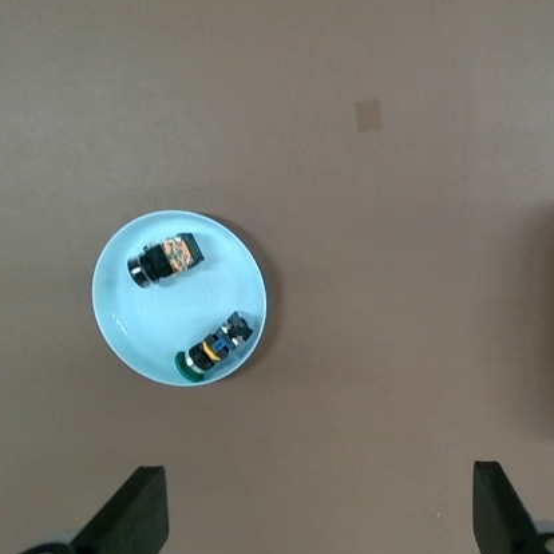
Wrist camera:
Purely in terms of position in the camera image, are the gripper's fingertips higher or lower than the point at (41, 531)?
higher
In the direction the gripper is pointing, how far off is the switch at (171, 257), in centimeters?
36.1 cm
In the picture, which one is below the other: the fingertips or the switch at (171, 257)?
the fingertips
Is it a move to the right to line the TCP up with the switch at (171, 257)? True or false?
false
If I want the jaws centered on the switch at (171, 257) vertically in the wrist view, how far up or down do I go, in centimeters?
5.1 cm up
